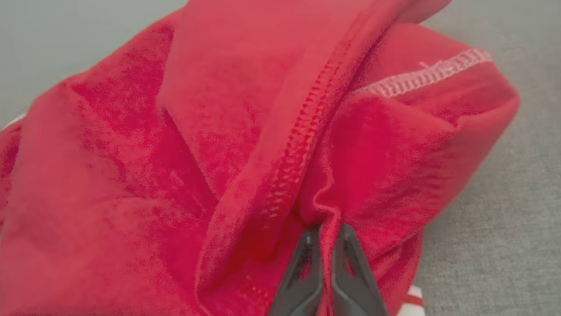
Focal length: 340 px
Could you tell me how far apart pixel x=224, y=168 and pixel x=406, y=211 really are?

55mm.

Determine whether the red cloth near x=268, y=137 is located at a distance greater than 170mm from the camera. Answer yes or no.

No.

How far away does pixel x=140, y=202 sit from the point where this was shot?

117mm.

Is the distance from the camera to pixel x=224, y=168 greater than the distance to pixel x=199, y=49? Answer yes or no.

No.

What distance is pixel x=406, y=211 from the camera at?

96mm.

